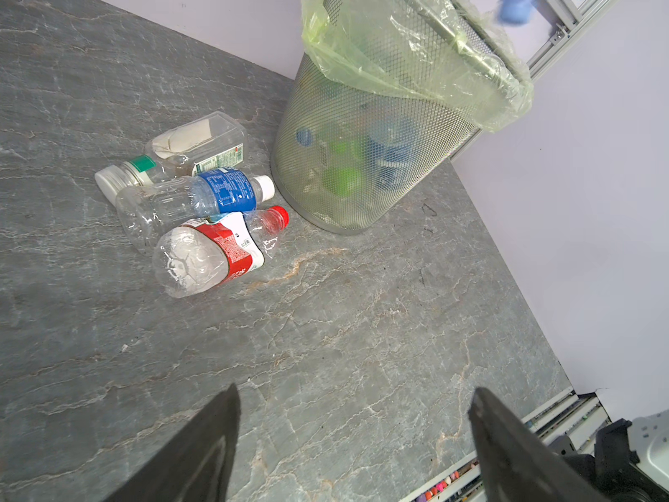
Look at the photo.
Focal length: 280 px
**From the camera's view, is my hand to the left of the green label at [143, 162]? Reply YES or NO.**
NO

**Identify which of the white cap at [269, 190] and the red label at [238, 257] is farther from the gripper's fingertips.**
white cap

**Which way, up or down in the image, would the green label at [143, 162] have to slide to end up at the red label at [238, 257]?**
down

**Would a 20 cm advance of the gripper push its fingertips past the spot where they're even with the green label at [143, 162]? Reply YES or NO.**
NO

